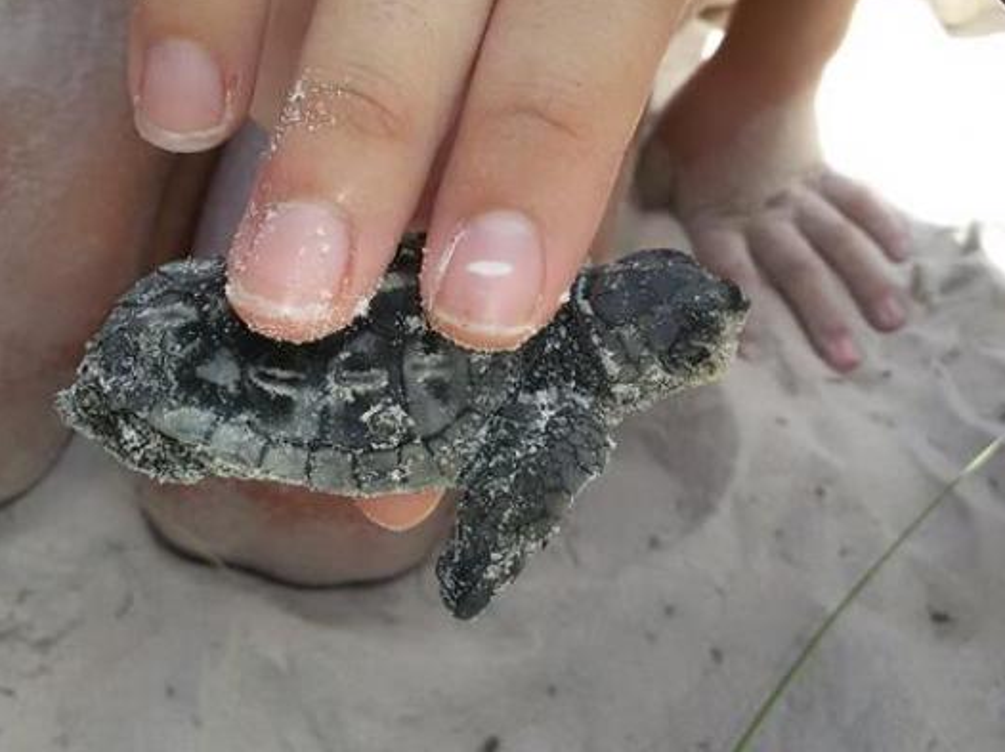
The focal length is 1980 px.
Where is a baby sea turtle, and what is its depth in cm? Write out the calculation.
Location: (404, 397)
Edges: (60, 403), (719, 375)
Span in the image = √((719 - 60)² + (403 - 375)²) = 660 px
Real span ≈ 6.4 cm
Depth = focal length · real span / span in the image = 1980 · 6.4 / 660 = 19.2 cm
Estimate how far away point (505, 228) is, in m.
0.175
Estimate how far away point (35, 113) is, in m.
0.235
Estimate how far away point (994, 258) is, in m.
0.286
